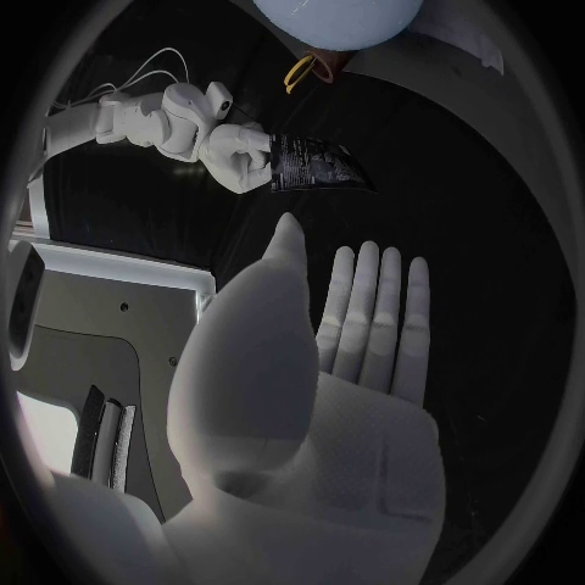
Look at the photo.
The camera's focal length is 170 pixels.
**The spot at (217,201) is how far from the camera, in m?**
1.20 m

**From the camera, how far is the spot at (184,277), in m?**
1.42 m

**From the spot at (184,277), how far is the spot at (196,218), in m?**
0.50 m

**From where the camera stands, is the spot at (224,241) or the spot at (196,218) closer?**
the spot at (196,218)

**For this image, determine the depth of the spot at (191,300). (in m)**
1.38 m

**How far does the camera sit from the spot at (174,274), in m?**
1.34 m

